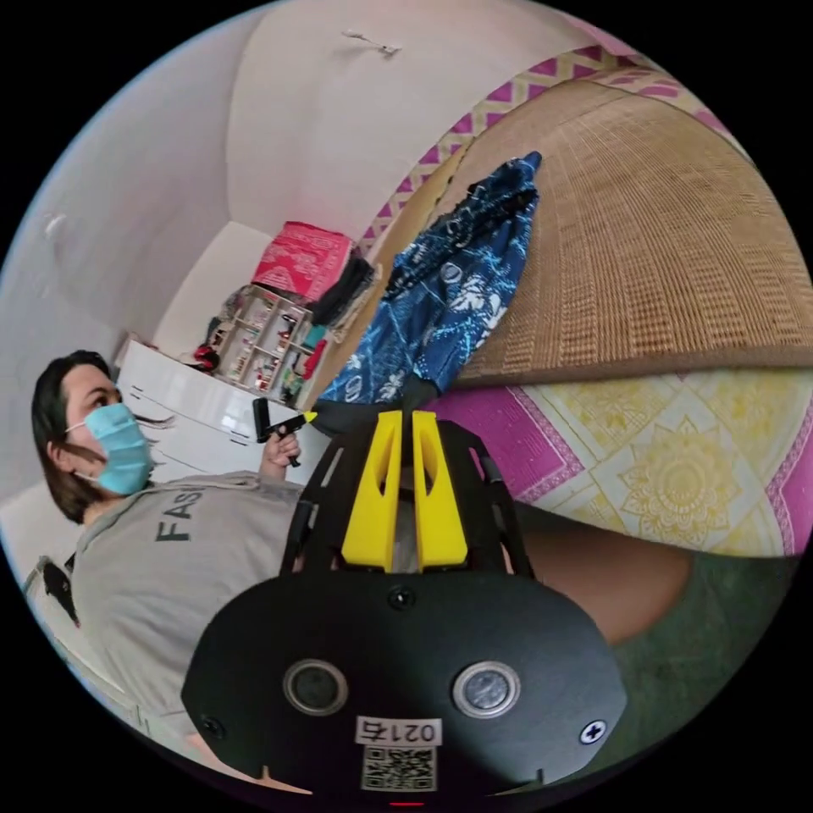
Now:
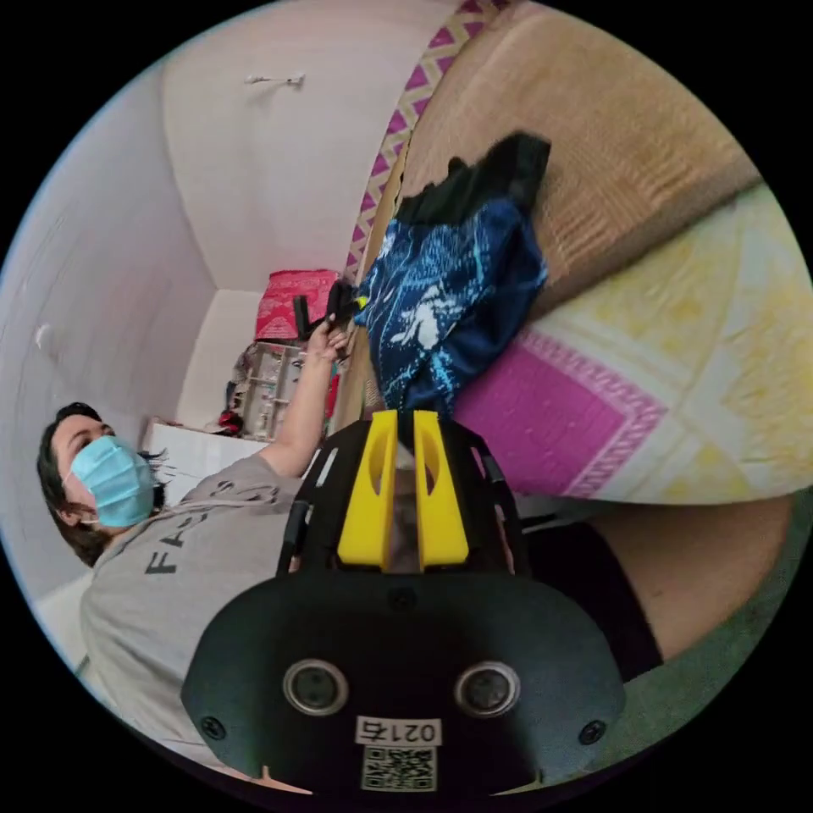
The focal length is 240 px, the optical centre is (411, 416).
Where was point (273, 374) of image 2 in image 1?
[260, 321]
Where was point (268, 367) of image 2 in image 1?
[256, 312]
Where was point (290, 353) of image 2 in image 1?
[282, 305]
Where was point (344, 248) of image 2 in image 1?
[366, 220]
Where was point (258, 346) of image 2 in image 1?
[253, 289]
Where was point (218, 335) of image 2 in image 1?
[216, 267]
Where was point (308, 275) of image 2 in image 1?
[323, 234]
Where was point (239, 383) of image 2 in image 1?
[224, 320]
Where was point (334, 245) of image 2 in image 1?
[357, 214]
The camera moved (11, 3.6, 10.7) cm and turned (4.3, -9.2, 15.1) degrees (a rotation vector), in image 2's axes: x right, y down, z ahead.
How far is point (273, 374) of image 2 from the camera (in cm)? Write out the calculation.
Match in image 1: (260, 321)
Lens distortion: too large to triangulate
Estimated depth ≈ 290.1 cm
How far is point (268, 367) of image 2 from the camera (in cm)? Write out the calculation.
Match in image 1: (256, 312)
Lens distortion: too large to triangulate
Estimated depth ≈ 289.5 cm
